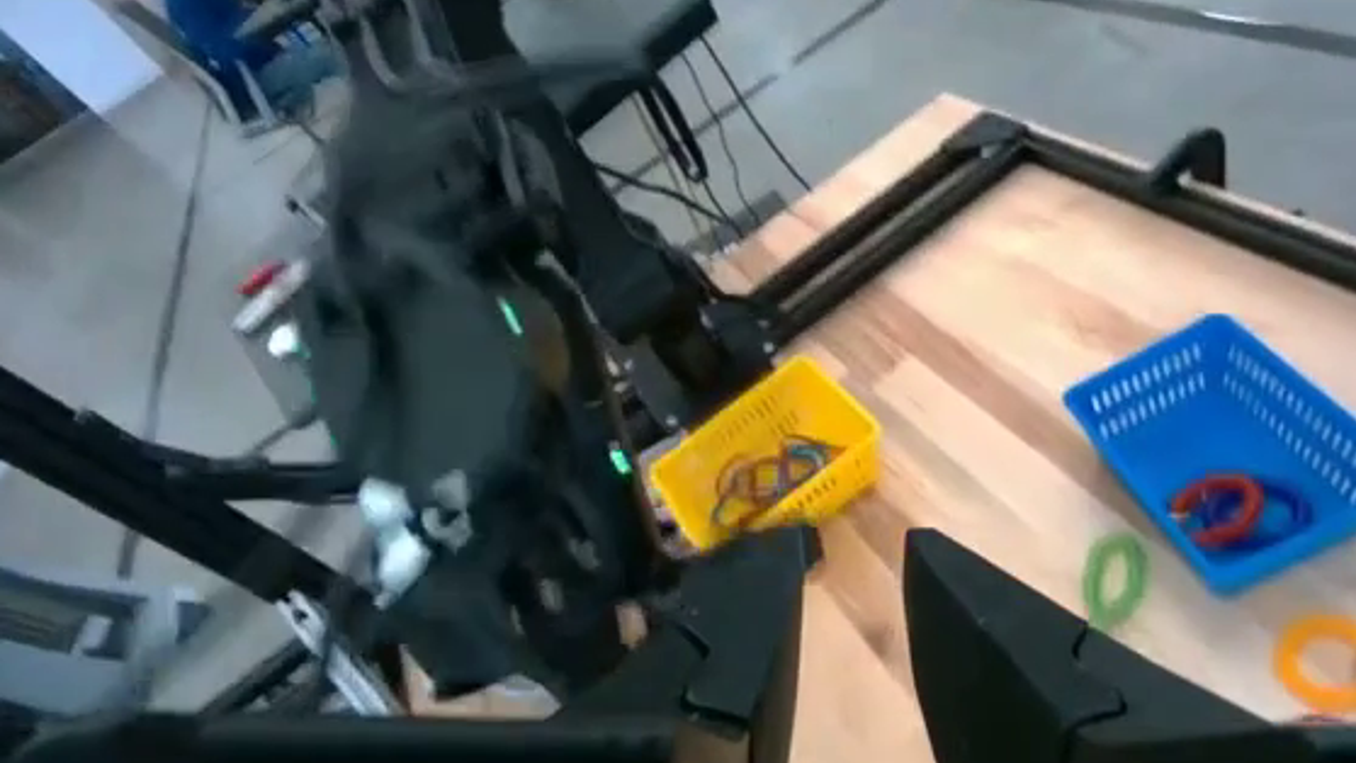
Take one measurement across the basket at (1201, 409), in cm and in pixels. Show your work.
Actual size ~ 15.3 cm
Edge pixels: (1161, 341), (1325, 546)
Size in pixels = sqrt((1325 - 1161)**2 + (546 - 341)**2) = 263 px
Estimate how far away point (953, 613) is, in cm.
8.3
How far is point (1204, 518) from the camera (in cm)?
46.5
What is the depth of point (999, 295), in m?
0.655
